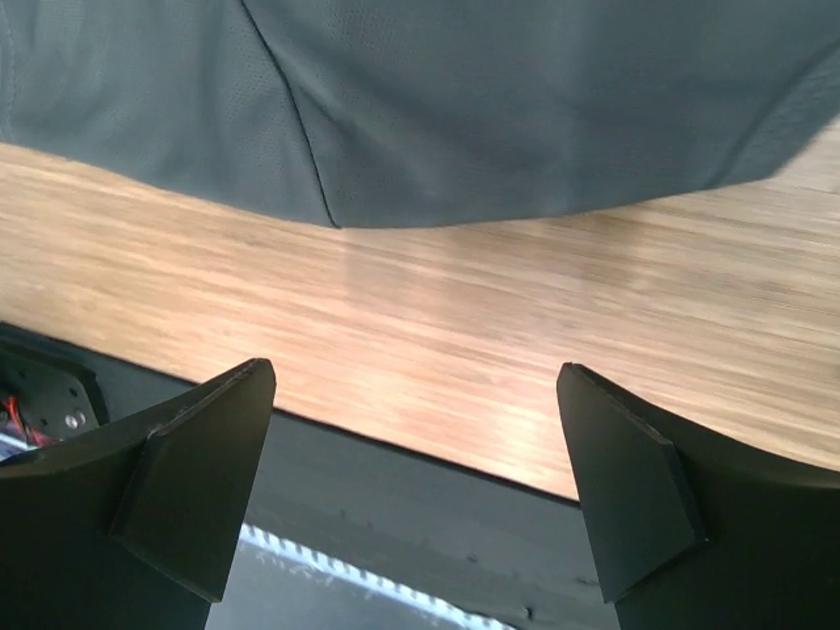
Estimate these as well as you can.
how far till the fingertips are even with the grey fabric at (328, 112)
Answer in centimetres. 7.5
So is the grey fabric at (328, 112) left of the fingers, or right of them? left
